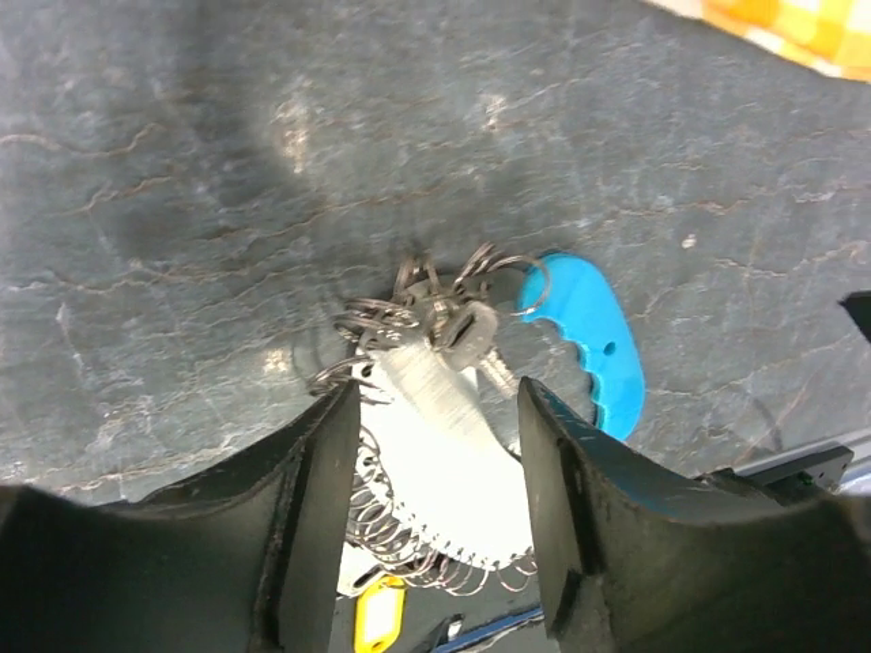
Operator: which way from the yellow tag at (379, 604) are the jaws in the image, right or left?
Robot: right
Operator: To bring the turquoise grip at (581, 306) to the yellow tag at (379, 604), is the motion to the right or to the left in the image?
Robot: left
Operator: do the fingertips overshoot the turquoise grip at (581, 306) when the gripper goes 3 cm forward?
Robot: no
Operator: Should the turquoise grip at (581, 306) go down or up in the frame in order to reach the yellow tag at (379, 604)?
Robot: down
